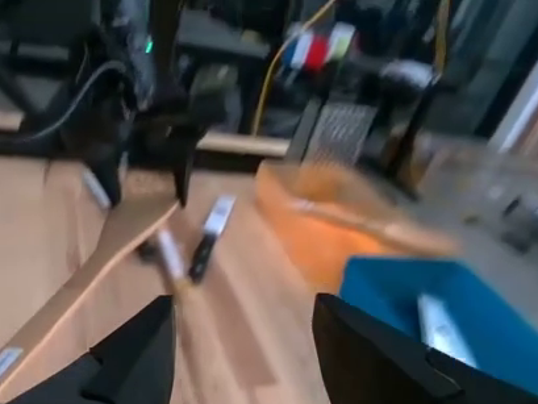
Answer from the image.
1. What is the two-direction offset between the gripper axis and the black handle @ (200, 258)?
26 millimetres to the left; 160 millimetres down
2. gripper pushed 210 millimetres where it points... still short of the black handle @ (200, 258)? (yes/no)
yes
